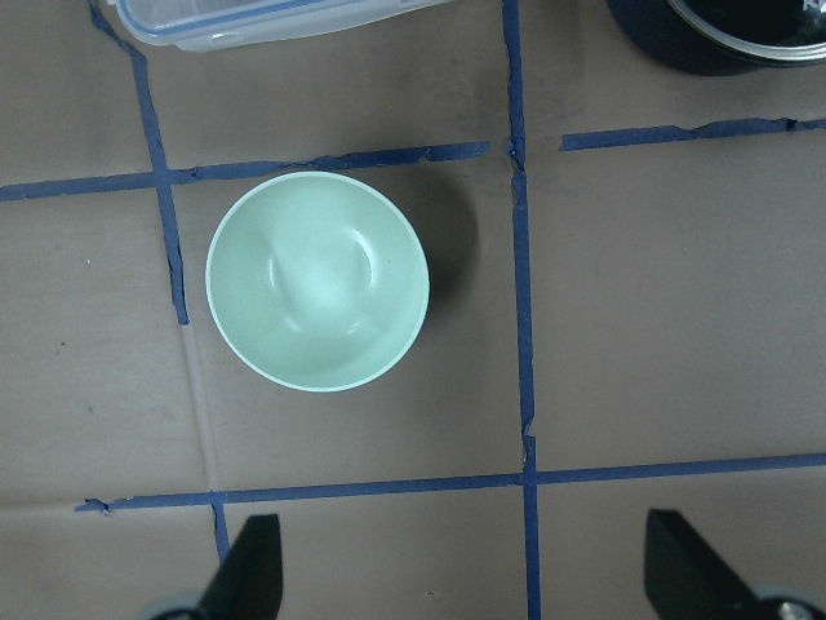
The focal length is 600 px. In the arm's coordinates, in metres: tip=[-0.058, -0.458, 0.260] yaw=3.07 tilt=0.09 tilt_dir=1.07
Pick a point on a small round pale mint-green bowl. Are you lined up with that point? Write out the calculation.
Small round pale mint-green bowl: at (319, 283)
Spot straight below the gripper: (448, 327)
Gap right in the image ≈ -0.088 m
Gap up in the image ≈ 0.033 m
Image right, in the arm's axes = (cos(yaw), sin(yaw)) = (cos(3.07), sin(3.07)) = (-0.997, 0.072)
Image up, in the arm's axes = (-sin(yaw), cos(yaw)) = (-0.072, -0.997)
Move = gap right × image right + gap up × image up = -0.088 × (-0.997, 0.072) + 0.033 × (-0.072, -0.997) = (0.085, -0.039) m
Goal = tip + move = (-0.058, -0.458) + (0.085, -0.039) = (0.027, -0.497) m
Length of the move = √(0.085² + (-0.039)²) = 0.094 m
Lined up (within 0.02 m)? 0.094 ≥ 0.02, so no
